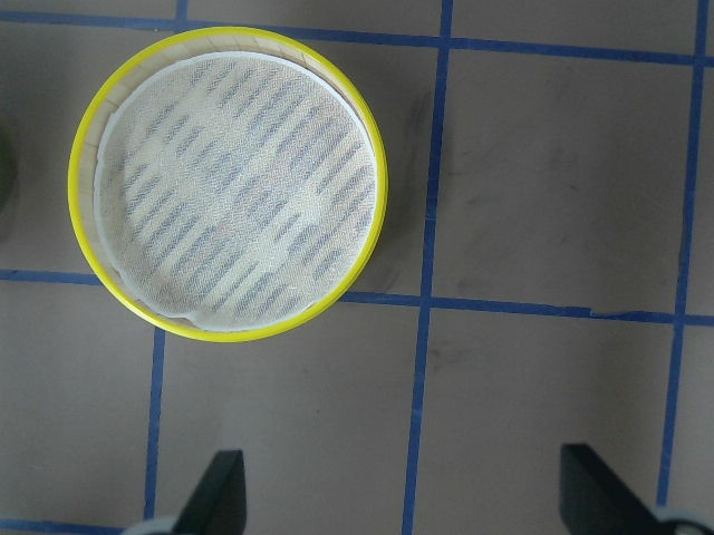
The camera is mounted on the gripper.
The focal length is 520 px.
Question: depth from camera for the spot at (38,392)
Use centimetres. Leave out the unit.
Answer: 48.0

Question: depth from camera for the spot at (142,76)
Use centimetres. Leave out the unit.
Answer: 36.5

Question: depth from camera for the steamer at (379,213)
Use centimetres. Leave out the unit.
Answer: 37.6

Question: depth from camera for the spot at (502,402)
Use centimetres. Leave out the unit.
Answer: 48.0

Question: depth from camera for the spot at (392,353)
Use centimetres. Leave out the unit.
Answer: 47.9

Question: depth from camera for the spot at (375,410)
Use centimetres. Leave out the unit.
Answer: 48.0

